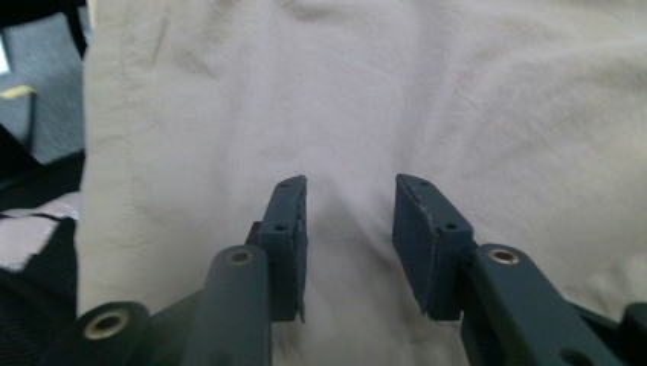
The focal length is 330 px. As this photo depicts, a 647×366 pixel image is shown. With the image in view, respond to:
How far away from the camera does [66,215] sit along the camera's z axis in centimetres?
21.2

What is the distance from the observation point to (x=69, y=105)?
1164 millimetres

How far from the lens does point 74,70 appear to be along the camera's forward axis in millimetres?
1246

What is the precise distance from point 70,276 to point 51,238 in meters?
0.031

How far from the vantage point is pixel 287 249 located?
0.252ft

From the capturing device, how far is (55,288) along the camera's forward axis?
0.621 ft

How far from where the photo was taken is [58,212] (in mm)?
214

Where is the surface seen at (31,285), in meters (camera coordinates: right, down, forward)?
(-0.168, 0.060, 0.190)

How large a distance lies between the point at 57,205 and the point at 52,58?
1471 millimetres

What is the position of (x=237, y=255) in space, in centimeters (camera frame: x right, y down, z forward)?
(-1.9, 1.6, 7.3)

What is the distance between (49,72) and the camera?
1253 millimetres

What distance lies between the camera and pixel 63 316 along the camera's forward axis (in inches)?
7.20

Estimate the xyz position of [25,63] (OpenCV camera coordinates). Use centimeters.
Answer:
(-116.5, -46.7, 129.0)

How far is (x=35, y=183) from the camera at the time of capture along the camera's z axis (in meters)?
0.290

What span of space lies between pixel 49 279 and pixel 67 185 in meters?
0.125
